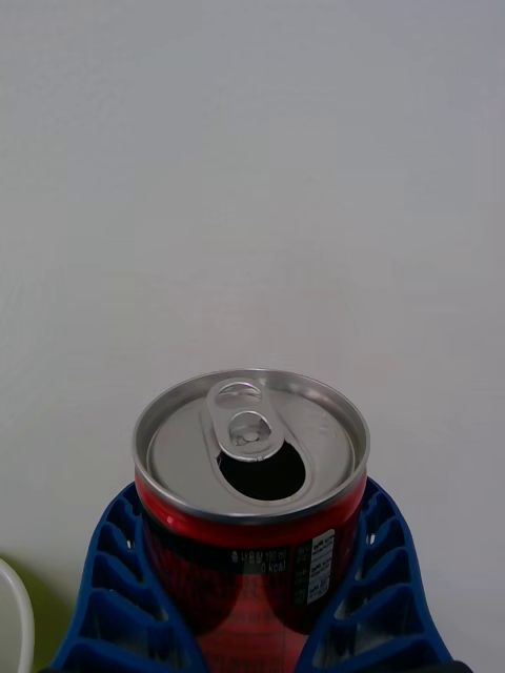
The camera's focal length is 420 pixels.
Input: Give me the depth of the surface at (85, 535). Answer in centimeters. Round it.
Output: 26 centimeters
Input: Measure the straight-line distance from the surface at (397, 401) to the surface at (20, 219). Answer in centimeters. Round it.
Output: 19 centimeters
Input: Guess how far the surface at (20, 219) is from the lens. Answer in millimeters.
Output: 183 millimeters
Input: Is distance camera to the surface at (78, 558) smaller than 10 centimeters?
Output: No
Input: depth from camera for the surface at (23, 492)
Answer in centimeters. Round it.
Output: 25 centimeters
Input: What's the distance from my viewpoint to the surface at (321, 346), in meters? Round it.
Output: 0.19 meters
